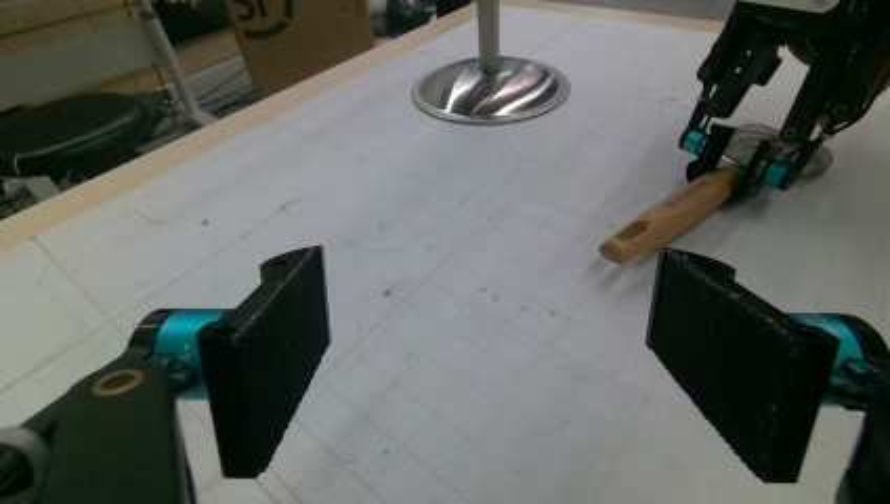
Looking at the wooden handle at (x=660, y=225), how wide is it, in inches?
0.8 inches
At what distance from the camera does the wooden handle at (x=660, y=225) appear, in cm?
25.2 centimetres
